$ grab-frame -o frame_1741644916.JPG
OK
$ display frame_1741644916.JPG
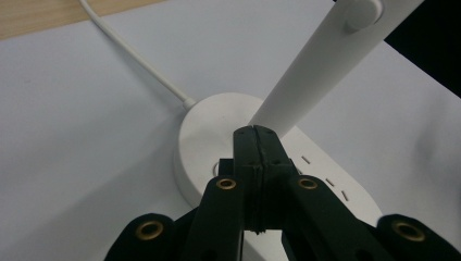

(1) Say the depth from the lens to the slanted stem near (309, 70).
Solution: The estimated depth of the slanted stem near (309, 70) from the camera is 3.9 in.
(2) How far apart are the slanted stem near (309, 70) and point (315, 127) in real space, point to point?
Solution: Measured in 3D, the distance from the slanted stem near (309, 70) to point (315, 127) is 6.3 in.
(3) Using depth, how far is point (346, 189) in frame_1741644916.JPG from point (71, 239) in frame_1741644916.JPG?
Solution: Point (346, 189) in frame_1741644916.JPG and point (71, 239) in frame_1741644916.JPG sit about 7.3 in from each other.
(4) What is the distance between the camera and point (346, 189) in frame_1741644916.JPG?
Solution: From the look of it, point (346, 189) in frame_1741644916.JPG is 7.0 in from the camera.
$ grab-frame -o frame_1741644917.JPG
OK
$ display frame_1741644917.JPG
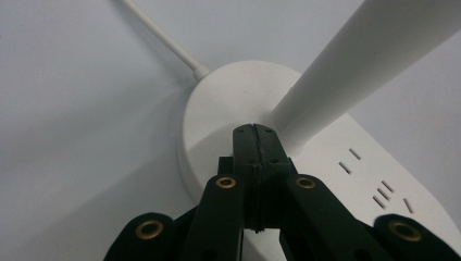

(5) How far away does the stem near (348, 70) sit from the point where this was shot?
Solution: The image puts the stem near (348, 70) at a depth of 2.9 in.
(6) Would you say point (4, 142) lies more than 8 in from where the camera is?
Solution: No
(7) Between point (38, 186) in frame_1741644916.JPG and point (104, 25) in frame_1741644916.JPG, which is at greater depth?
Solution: From the camera's viewpoint, the farther of point (38, 186) in frame_1741644916.JPG and point (104, 25) in frame_1741644916.JPG is point (104, 25) in frame_1741644916.JPG.
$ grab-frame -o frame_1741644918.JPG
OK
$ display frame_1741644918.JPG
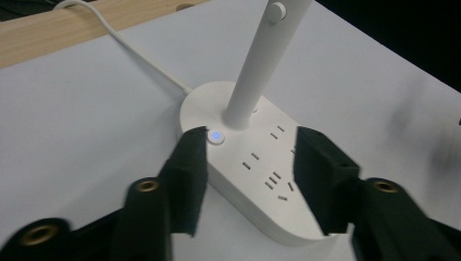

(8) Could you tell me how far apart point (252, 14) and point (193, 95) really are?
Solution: The actual distance between point (252, 14) and point (193, 95) is close to 9.7 in.
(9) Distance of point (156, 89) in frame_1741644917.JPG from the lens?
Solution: The range from the camera to point (156, 89) in frame_1741644917.JPG is 5.8 in.
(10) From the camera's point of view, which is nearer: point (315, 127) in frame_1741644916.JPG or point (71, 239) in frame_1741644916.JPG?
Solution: Of point (315, 127) in frame_1741644916.JPG and point (71, 239) in frame_1741644916.JPG, the one in front from the camera's view is point (71, 239) in frame_1741644916.JPG.
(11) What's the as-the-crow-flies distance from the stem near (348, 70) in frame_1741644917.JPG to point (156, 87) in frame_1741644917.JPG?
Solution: The distance separating the stem near (348, 70) in frame_1741644917.JPG and point (156, 87) in frame_1741644917.JPG is roughly 4.5 in.
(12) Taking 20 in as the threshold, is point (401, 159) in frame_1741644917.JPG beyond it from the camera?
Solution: No
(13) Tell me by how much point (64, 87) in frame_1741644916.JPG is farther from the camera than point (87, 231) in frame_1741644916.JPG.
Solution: The difference in camera distance, point (64, 87) in frame_1741644916.JPG minus point (87, 231) in frame_1741644916.JPG, is 1.6 in.
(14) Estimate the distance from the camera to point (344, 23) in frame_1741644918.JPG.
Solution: The estimated depth of point (344, 23) in frame_1741644918.JPG from the camera is 18.5 in.
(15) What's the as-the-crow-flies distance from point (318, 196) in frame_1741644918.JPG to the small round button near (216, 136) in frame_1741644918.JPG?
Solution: The small round button near (216, 136) in frame_1741644918.JPG lies at a distance from point (318, 196) in frame_1741644918.JPG of about 5.1 in.
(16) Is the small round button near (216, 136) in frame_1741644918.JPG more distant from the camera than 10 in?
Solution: No
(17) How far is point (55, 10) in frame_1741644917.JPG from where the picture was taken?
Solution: The distance between the camera and point (55, 10) in frame_1741644917.JPG comes out to 6.0 in.
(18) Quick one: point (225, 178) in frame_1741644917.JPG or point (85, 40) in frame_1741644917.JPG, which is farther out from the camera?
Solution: Between point (85, 40) in frame_1741644917.JPG and point (225, 178) in frame_1741644917.JPG, the one lying at greater depth is point (85, 40) in frame_1741644917.JPG.
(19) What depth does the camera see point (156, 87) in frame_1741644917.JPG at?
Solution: Along the camera's viewing axis, point (156, 87) in frame_1741644917.JPG is 5.9 in out.
